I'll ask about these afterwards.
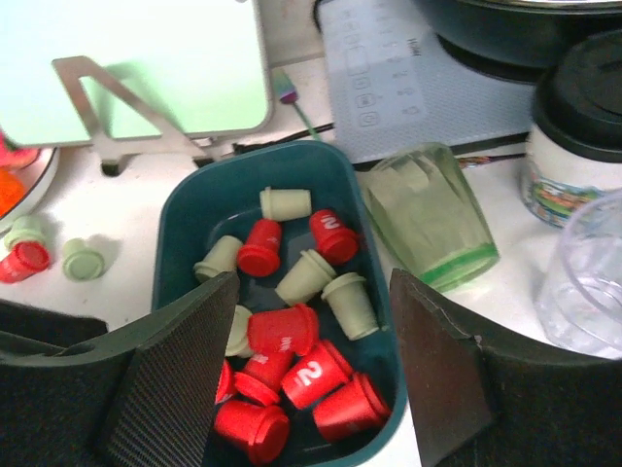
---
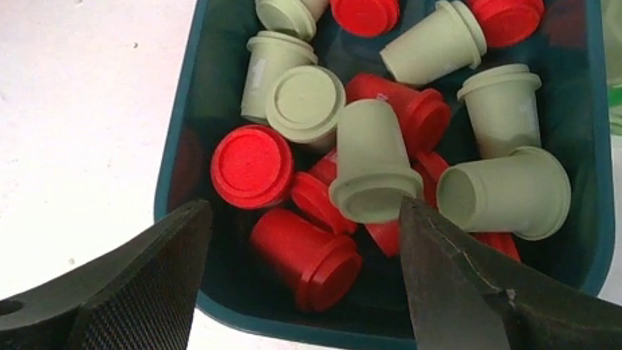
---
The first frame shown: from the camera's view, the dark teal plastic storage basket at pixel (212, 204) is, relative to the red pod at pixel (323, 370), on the left.
